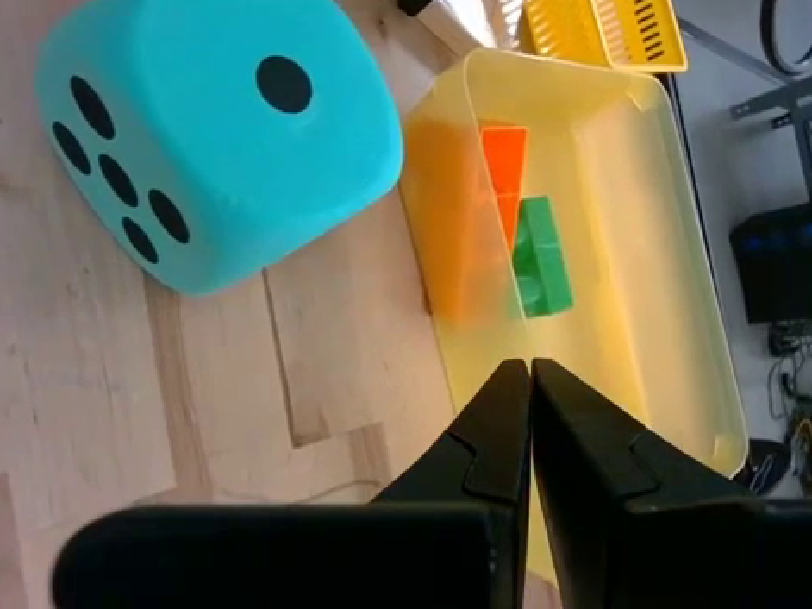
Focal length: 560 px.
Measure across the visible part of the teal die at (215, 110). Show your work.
Real size ≈ 10.4 cm
Endpoints: (80, 190), (356, 29)
Apparent size = sqrt((356 - 80)^2 + (190 - 29)^2) = 320 px
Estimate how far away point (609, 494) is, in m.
0.065
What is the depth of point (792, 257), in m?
2.307
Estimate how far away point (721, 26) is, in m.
2.823
